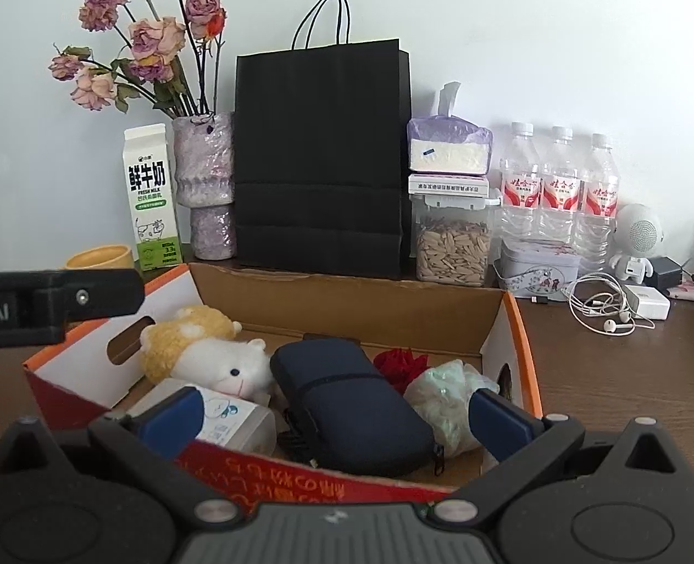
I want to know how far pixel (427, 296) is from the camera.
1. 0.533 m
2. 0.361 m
2
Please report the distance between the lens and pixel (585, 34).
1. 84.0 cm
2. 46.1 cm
2
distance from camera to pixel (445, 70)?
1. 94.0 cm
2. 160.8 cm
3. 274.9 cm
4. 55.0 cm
4
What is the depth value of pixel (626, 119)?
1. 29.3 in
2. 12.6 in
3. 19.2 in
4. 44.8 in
3
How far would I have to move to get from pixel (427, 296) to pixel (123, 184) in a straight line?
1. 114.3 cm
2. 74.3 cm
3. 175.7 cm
2
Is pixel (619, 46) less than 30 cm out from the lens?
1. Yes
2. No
2
